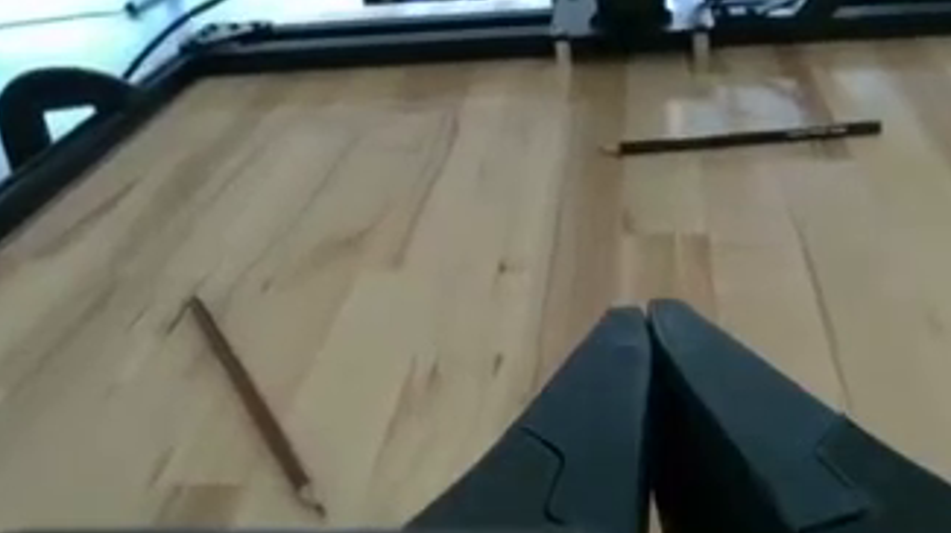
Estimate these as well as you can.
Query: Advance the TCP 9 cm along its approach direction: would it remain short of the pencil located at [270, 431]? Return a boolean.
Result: true
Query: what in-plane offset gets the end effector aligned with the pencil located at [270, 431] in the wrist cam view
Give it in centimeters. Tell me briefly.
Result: Approximately 12.2 cm to the left and 16.5 cm down.
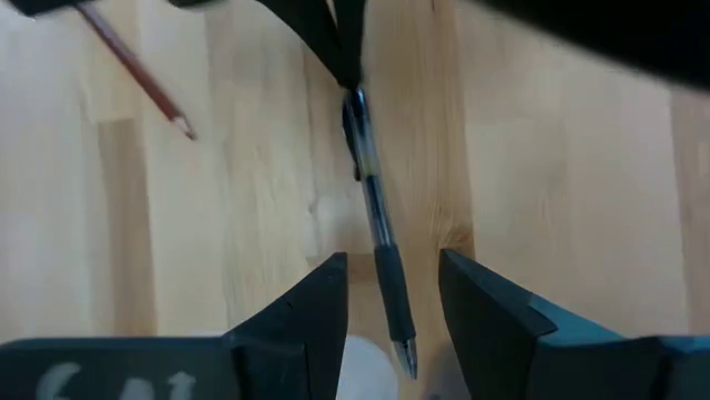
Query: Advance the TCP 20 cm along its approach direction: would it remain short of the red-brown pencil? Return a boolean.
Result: false
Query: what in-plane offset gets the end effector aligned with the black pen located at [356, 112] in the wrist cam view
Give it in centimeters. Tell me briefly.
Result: Approximately 1.1 cm to the left and 3.7 cm up.
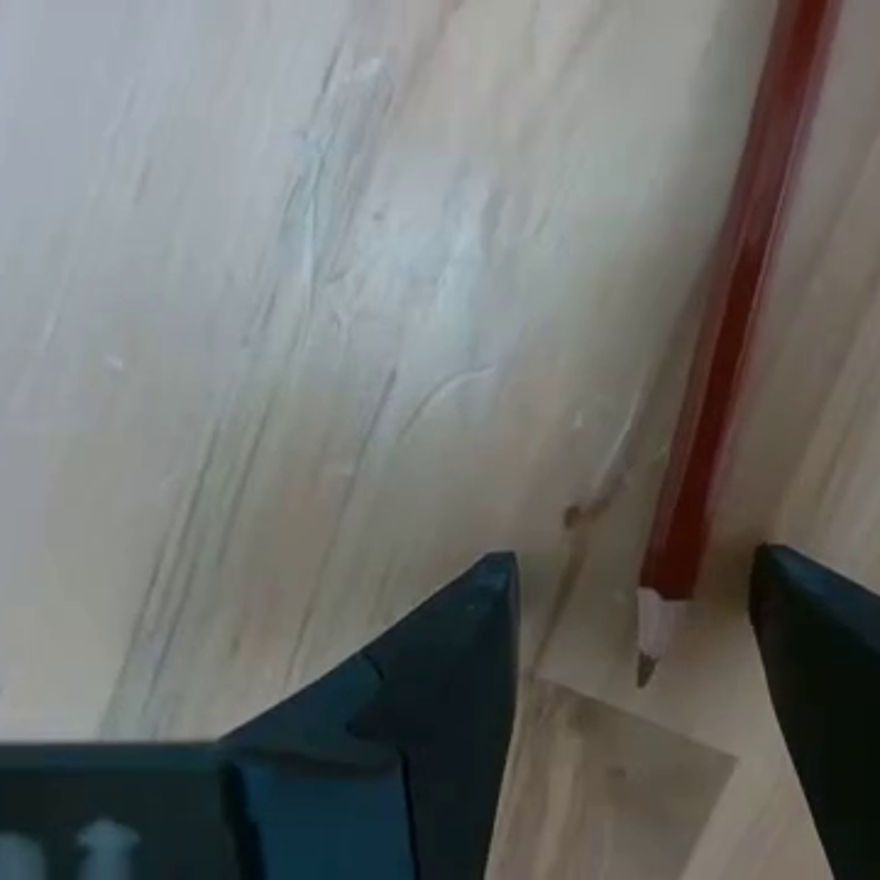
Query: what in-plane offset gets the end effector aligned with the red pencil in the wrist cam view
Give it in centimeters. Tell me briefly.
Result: Approximately 1.1 cm to the right and 4.2 cm up.
